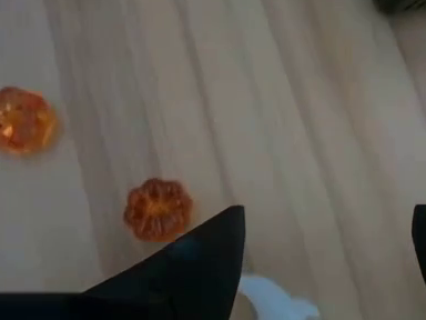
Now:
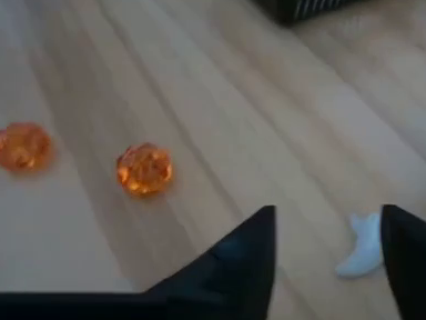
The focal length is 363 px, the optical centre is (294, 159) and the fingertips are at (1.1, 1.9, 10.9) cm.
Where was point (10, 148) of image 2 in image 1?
[1, 125]
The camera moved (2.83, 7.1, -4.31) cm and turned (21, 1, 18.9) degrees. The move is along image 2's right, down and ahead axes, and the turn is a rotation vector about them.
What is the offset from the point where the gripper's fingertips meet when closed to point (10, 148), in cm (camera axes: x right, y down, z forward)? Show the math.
In image 1: (1, 125)
Lens distortion: small
Without the rotation = (1, 125) rotated by (-21, -1, -18.9) degrees = (-7, 370)
Shift in y = 370 − 148 = 222 px
Pixels from centre = 370 − 159 = 211 px
Depth = (focal length × move down − pixels from centre × move ahead) / shift = (363 × 7.1 − 211 × (-4.31)) / 222 = (2577.3 − (-909.41)) / 222 = 3486.71 / 222 = 15.7 cm
Right of the camera ≈ -12.5 cm
Down from the camera ≈ -0.5 cm
Offset = (right, down, depth) − fingertips = (-12.5, -0.5, 15.7) − (1.1, 1.9, 10.9) = (-13.6, -2.4, 4.8) cm
Between the fingers? no
